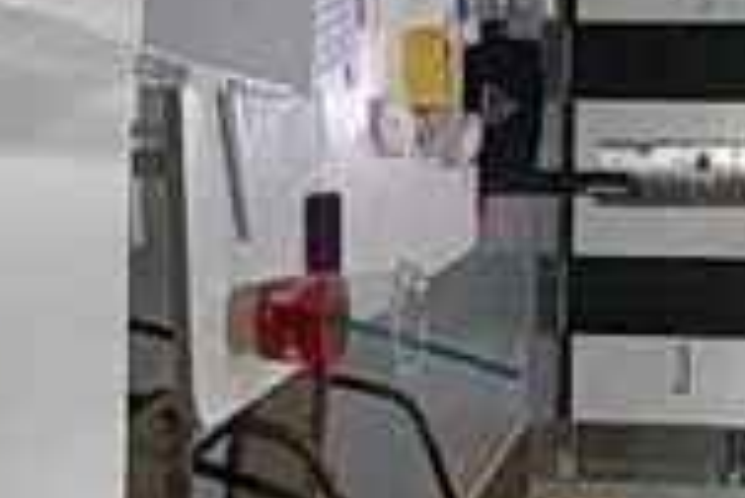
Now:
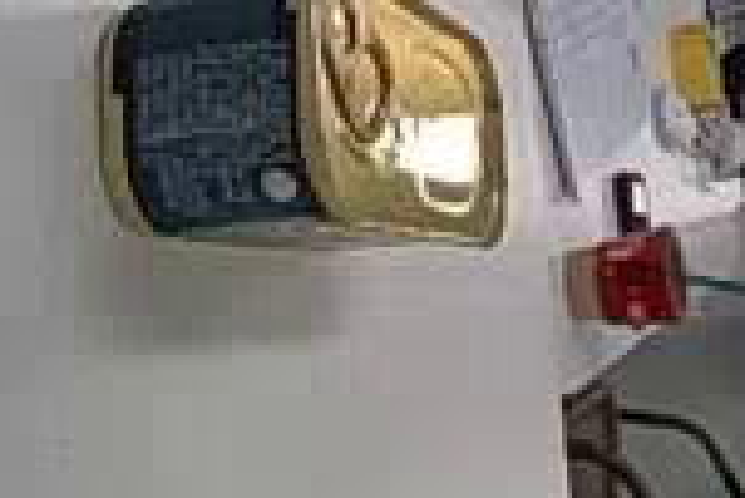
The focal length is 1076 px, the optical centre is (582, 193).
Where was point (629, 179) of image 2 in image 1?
[320, 201]
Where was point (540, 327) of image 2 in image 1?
[105, 459]
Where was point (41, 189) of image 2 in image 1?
out of view
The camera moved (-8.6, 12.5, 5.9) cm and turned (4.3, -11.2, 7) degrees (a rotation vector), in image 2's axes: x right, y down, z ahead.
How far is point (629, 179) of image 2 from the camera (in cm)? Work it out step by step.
In image 1: (320, 201)
Lens distortion: small
Without the rotation = (320, 201) rotated by (-4.3, 11.2, -7) degrees = (542, 299)
Parallax in y = 299 - 179 = 120 px
Pixels from centre = 299 - 193 = 106 px
Depth = (focal length * move down - pixels from centre * move ahead) / parallax = (1076 * 12.5 - 106 * 5.9) / 120 = (13450 - 625.4) / 120 = 12824.6 / 120 = 106.9 cm
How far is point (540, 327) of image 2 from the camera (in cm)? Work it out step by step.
In image 1: (105, 459)
Lens distortion: small
Without the rotation = (105, 459) rotated by (-4.3, 11.2, -7) degrees = (370, 569)
Parallax in y = 569 - 327 = 242 px
Pixels from centre = 569 - 193 = 376 px
Depth = (focal length * move down - pixels from centre * move ahead) / parallax = (1076 * 12.5 - 376 * 5.9) / 242 = (13450 - 2218.4) / 242 = 11231.6 / 242 = 46.4 cm
